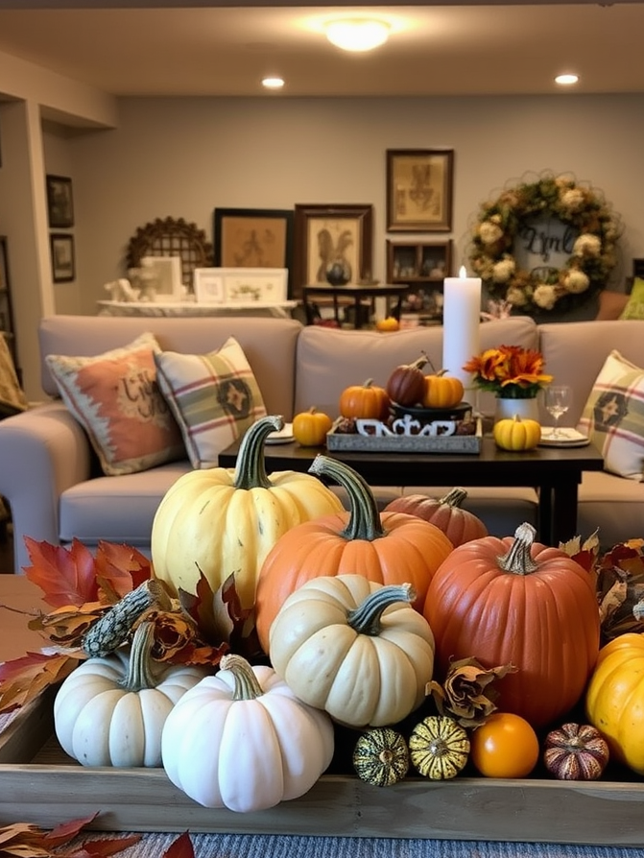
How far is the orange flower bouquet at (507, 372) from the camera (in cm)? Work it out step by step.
Opposite edges: (465, 370), (544, 370)
Physical size ~ 22.3 cm
Apparent size = 544 - 465 = 79 px
Focal length ~ 1090 px
Distance = focal length * physical size / apparent size = 1090 * 22.3 / 79 = 307.7 cm
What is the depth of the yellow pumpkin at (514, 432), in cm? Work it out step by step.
Opposite edges: (492, 434), (541, 434)
Physical size ~ 13.4 cm
Apparent size = 541 - 492 = 49 px
Distance = focal length * physical size / apparent size = 1090 * 13.4 / 49 = 298.1 cm
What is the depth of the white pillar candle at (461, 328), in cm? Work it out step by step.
Opposite edges: (463, 267), (460, 382)
Physical size ~ 33.5 cm
Apparent size = sqrt((463 - 460)**2 + (382 - 267)**2) = 115 px
Distance = focal length * physical size / apparent size = 1090 * 33.5 / 115 = 317.5 cm
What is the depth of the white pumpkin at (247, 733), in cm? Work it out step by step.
Opposite edges: (184, 693), (302, 795)
Physical size ~ 11.4 cm
Apparent size = sqrt((302 - 184)**2 + (795 - 693)**2) = 156 px
Distance = focal length * physical size / apparent size = 1090 * 11.4 / 156 = 79.7 cm
